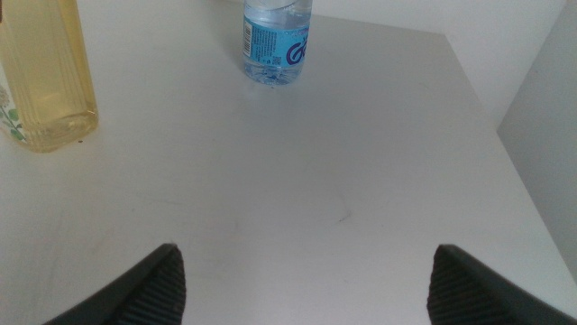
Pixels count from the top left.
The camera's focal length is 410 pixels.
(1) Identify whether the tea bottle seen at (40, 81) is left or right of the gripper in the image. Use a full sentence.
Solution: To center on the tea bottle seen at (40, 81), the arm must translate left.
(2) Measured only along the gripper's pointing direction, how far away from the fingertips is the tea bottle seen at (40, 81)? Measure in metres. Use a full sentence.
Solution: Projected onto the approach axis, the distance from the fingertips to the tea bottle seen at (40, 81) comes to 0.184 m.
